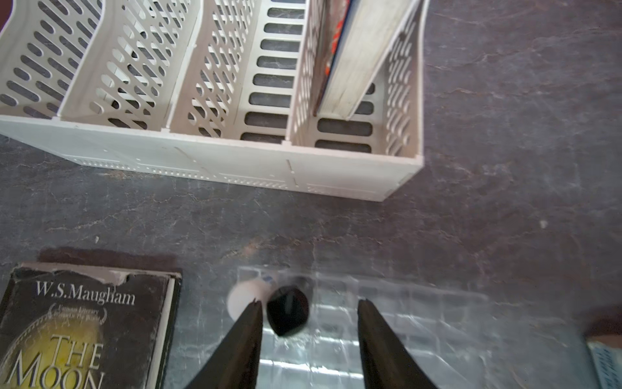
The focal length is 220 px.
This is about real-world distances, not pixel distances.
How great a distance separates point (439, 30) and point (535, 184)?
18.9 cm

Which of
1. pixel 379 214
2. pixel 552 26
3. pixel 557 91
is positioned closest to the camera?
pixel 379 214

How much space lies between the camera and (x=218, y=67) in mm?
194

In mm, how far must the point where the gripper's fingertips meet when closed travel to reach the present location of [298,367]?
121

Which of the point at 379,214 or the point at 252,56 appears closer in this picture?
the point at 379,214

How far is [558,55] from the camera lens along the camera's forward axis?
24.2 centimetres

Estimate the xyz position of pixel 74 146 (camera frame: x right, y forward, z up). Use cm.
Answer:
(-19.6, 18.3, 3.4)

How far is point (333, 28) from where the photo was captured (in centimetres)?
15.0

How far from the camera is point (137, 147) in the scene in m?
0.164

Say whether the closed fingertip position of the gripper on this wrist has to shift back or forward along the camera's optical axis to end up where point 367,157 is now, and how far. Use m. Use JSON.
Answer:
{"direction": "forward", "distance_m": 0.033}

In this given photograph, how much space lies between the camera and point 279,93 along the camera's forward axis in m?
0.243

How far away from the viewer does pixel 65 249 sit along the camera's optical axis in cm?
21.6

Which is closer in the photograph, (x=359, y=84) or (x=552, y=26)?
(x=359, y=84)

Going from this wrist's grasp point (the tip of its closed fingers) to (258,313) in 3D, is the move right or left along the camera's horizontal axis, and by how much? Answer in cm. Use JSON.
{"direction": "left", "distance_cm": 2.0}

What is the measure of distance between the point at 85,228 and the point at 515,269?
40.9cm

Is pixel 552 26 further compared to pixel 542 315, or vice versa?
pixel 552 26

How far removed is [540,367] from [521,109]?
0.724 feet

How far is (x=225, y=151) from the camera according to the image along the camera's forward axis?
14.6 cm

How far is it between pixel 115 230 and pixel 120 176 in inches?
2.12

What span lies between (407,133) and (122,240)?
272 millimetres

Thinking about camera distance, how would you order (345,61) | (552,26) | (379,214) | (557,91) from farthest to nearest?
1. (552,26)
2. (557,91)
3. (379,214)
4. (345,61)

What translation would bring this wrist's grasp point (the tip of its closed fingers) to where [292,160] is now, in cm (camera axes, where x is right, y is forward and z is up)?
(-1.0, 5.0, 6.9)

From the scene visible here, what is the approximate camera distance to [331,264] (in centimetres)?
20.0

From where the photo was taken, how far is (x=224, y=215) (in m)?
0.216

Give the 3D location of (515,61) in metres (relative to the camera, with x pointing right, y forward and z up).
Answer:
(0.233, 0.243, 0.134)

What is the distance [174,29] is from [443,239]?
34.7 centimetres

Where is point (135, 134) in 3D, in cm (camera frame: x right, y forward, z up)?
(-11.0, 14.0, 3.4)
